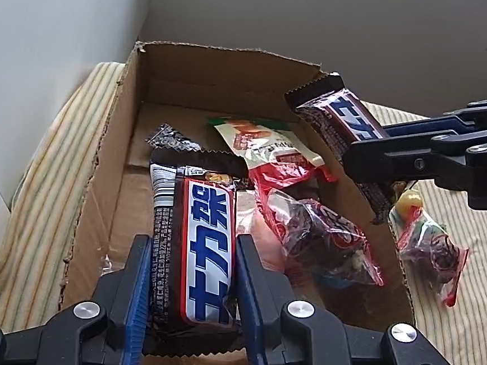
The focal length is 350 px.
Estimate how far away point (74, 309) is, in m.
0.08
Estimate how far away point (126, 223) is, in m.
0.22
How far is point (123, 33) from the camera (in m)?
0.51
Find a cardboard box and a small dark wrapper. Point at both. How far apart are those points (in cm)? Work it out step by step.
Cardboard box: at (179, 85), depth ≈ 29.7 cm
Small dark wrapper: at (194, 184), depth ≈ 12.6 cm
Difference across the image ≈ 7.2 cm
Depth difference = 29.7 - 12.6 = 17.1 cm
Distance = sqrt(difference across the image^2 + depth difference^2) = sqrt(7.2^2 + 17.1^2) = 18.6 cm
